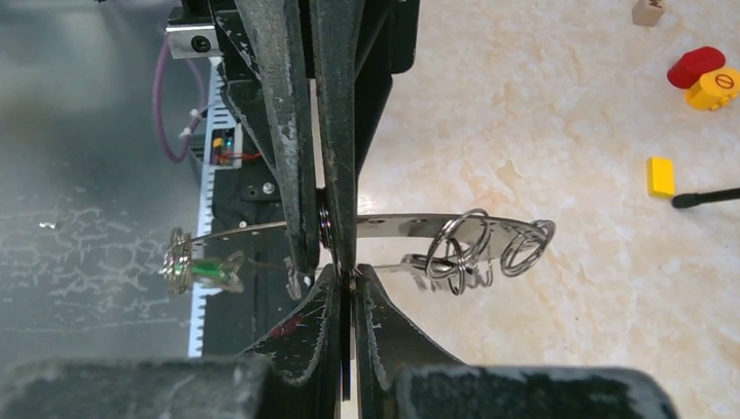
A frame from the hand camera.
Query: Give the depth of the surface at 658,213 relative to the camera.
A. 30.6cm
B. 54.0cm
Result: B.
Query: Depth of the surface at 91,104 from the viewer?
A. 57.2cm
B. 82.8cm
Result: A.
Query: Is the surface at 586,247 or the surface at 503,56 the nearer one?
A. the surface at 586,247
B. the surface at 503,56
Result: A.
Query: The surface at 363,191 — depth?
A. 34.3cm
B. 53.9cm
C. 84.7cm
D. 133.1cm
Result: B.
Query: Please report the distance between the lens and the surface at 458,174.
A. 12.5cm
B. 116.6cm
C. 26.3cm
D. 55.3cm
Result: D.
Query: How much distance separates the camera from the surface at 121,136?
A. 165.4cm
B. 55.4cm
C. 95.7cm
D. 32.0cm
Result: B.
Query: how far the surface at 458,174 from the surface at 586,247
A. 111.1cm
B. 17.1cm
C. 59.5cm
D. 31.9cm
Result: B.
